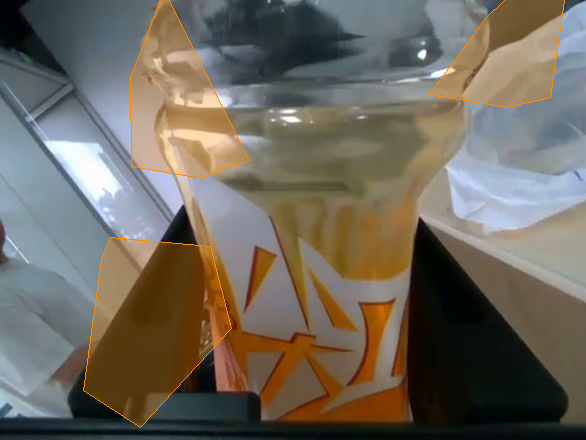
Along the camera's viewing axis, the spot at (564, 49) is 53.7 cm out.
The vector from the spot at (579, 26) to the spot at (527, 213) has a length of 26.3 cm.
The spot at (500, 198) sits 49.7 cm from the camera.
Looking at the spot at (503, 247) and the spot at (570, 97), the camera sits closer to the spot at (503, 247).
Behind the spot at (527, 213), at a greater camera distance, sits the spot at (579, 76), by 11.6 cm.
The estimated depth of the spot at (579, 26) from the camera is 52.1 cm.
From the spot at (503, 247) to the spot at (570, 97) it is 28.5 cm.
